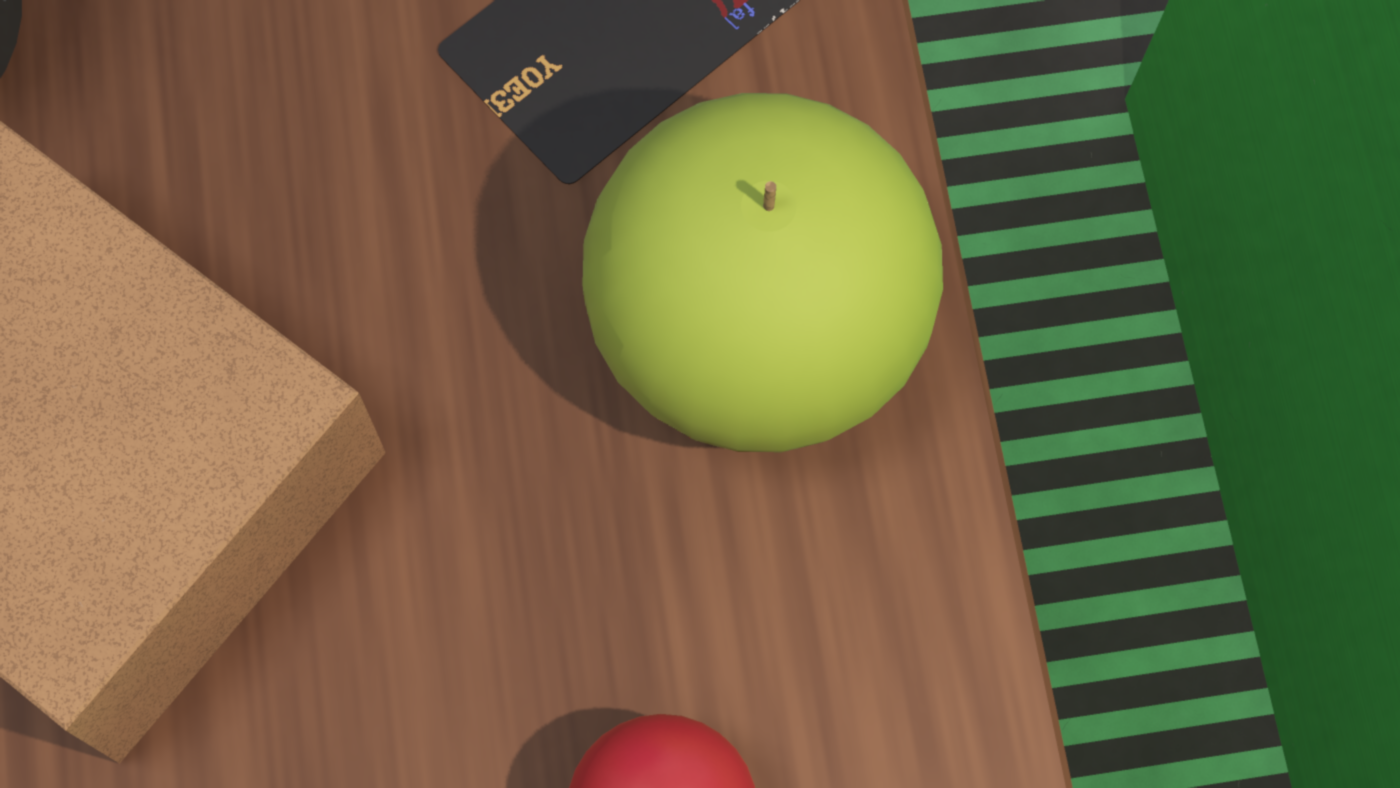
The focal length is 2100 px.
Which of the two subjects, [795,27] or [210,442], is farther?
[795,27]

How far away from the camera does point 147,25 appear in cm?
55.5

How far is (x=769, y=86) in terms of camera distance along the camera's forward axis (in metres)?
0.551

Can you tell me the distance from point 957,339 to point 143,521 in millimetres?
203

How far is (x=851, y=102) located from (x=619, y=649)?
15.7cm

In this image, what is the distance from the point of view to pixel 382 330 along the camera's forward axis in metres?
0.528

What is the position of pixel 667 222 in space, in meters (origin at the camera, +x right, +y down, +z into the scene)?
(-0.007, -0.038, 0.459)

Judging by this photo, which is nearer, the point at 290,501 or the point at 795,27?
the point at 290,501

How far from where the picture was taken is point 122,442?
18.43 inches

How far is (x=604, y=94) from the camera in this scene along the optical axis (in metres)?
0.549

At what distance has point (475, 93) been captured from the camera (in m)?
0.549

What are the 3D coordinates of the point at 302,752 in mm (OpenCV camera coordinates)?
(-94, 84, 494)

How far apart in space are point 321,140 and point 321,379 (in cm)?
9.6

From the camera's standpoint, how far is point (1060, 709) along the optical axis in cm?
125.1

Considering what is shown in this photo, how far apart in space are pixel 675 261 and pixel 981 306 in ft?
2.942

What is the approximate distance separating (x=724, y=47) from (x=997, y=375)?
2.593 feet

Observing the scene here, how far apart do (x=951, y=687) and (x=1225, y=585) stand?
2.691ft

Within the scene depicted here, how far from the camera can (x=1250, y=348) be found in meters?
1.199

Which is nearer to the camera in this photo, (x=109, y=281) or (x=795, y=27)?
(x=109, y=281)

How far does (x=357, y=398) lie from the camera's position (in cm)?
47.5

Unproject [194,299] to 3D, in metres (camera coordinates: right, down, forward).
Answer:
(-0.116, -0.022, 0.479)
